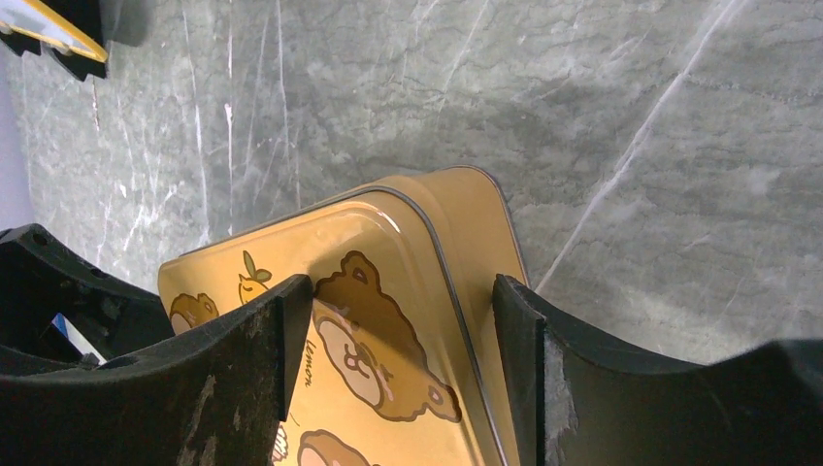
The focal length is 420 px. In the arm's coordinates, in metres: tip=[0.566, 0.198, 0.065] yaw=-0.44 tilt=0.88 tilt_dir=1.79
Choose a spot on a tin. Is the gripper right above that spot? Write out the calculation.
Tin: pixel (401, 247)
Spot straight below the gripper: (402, 283)
Gap right in the image ≈ 0.015 m
Gap up in the image ≈ 0.020 m
Image right, in the arm's axes = (cos(yaw), sin(yaw)) = (cos(-0.44), sin(-0.44)) = (0.905, -0.426)
Image up, in the arm's axes = (-sin(yaw), cos(yaw)) = (0.426, 0.905)
Move = gap right * image right + gap up * image up = 0.015 * (0.905, -0.426) + 0.020 * (0.426, 0.905) = (0.022, 0.012) m
Goal = tip + move = (0.566, 0.198) + (0.022, 0.012) = (0.588, 0.210) m
Distance to move = sqrt(0.022^2 + 0.012^2) = 0.025 m
Lined up (within 0.02 m)? 0.025 >= 0.02, so no
